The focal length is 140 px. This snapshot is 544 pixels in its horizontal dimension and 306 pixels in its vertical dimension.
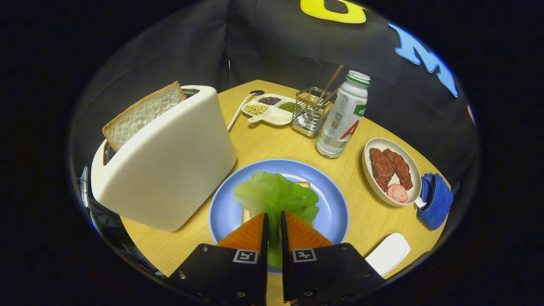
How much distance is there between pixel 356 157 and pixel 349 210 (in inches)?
6.07

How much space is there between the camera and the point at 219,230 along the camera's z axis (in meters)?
0.167

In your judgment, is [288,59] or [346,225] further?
[288,59]

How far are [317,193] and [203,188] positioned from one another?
0.624 ft

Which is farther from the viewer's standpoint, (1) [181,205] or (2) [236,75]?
(2) [236,75]

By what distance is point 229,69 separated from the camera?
2.241 ft

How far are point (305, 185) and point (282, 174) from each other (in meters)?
0.051

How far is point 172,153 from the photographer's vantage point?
0.120 metres

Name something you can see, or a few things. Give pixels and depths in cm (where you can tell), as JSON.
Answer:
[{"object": "white toaster", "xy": [170, 166], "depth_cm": 12.2}, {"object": "white bottle", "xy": [342, 116], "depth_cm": 20.6}, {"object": "blue cloth", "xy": [435, 199]}, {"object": "white oval tray", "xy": [374, 178]}, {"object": "leafy greens", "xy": [273, 196]}, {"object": "wire utensil holder", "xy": [310, 112]}]

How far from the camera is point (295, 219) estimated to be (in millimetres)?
120

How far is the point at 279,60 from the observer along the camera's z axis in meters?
0.480

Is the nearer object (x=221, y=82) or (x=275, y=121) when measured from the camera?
(x=275, y=121)

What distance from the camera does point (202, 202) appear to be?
0.205 meters

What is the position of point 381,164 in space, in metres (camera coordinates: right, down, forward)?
(0.243, 0.016, 0.255)

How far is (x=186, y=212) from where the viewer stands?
17.5cm

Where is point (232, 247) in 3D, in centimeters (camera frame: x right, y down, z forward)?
(-2.9, 6.9, 7.2)

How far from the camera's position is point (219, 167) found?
215 mm

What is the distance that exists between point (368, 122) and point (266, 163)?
1.346 feet
